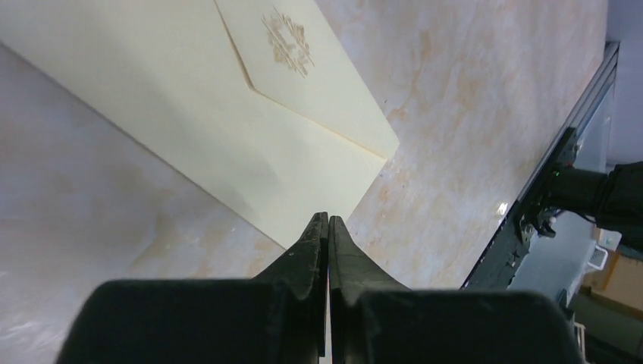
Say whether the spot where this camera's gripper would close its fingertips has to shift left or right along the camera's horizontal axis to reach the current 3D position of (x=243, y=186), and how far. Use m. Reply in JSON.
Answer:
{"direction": "left", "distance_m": 0.043}

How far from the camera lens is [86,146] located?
4.87 inches

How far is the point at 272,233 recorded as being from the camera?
0.190 m

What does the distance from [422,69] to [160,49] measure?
18.0cm

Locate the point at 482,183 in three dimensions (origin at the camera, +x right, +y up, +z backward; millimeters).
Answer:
(170, -2, -355)

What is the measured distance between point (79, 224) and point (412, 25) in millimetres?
223

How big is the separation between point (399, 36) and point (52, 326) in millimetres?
239

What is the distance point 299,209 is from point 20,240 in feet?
0.408

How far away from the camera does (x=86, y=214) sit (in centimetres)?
12.9

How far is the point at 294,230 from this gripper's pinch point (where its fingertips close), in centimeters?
5.5

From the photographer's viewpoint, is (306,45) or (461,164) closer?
(306,45)

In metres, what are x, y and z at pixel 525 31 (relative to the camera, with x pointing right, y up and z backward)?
(0.205, 0.156, -0.335)

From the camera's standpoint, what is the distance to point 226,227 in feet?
0.557

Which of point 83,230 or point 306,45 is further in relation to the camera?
point 306,45

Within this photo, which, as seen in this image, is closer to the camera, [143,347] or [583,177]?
[143,347]

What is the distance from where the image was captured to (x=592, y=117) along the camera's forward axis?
0.568m

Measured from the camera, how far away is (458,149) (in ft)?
0.997

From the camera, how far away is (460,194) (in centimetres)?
32.8

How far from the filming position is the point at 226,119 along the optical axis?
0.512ft

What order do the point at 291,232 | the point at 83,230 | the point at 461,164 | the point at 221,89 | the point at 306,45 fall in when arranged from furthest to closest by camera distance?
the point at 461,164
the point at 291,232
the point at 306,45
the point at 221,89
the point at 83,230

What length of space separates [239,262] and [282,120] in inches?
3.21

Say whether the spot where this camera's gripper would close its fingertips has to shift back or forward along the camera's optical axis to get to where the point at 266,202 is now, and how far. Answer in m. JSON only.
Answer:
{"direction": "forward", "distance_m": 0.033}

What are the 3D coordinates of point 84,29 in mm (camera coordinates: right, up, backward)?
(-86, 54, -115)

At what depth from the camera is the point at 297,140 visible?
18.6cm

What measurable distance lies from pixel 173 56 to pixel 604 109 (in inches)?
29.81

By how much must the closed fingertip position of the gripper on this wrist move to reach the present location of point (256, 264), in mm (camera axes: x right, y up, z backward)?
(-40, -28, -39)

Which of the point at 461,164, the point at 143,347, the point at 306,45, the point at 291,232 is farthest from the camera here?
the point at 461,164
